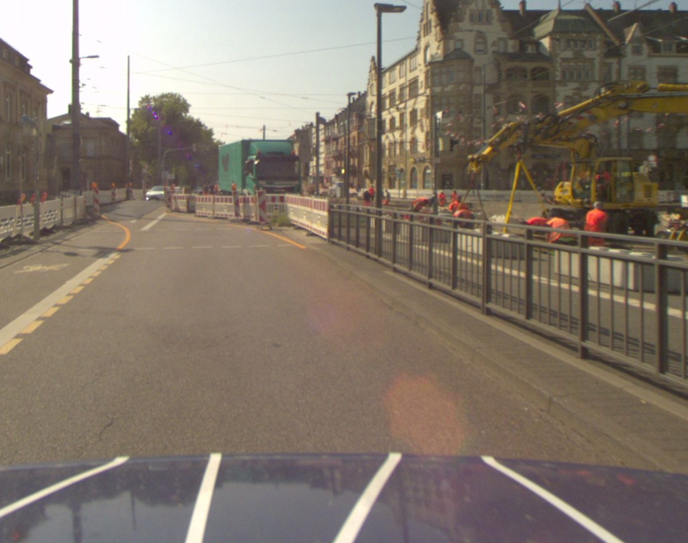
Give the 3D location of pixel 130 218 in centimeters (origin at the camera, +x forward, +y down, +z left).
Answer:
(2356, -240, 1025)

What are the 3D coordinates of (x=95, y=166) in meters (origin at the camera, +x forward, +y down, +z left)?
(69.45, -14.65, 35.93)

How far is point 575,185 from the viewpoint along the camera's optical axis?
2361 centimetres

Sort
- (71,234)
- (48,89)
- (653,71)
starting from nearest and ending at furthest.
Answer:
1. (71,234)
2. (48,89)
3. (653,71)

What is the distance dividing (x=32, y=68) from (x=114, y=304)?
43262mm

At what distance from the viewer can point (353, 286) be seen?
844 cm

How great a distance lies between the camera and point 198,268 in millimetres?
10042

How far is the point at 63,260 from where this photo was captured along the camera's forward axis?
10.8 meters

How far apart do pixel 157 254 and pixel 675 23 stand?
7646 centimetres

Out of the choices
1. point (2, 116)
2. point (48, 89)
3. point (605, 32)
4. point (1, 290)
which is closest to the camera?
point (1, 290)

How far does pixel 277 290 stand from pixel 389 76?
7456cm

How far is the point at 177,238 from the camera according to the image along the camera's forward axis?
15.4m

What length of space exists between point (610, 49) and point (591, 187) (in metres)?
51.8

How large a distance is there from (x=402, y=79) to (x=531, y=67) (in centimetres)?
1742

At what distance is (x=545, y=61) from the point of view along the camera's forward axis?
60025 millimetres

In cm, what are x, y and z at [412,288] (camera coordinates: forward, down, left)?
(827, 20, -86)

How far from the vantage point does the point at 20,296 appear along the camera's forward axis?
292 inches

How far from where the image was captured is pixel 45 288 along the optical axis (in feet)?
26.0

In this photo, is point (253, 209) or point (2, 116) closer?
point (253, 209)

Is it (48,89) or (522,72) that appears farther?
(522,72)

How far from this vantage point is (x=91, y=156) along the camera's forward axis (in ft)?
225

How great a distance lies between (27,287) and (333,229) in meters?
6.73

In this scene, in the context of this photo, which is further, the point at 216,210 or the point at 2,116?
the point at 2,116
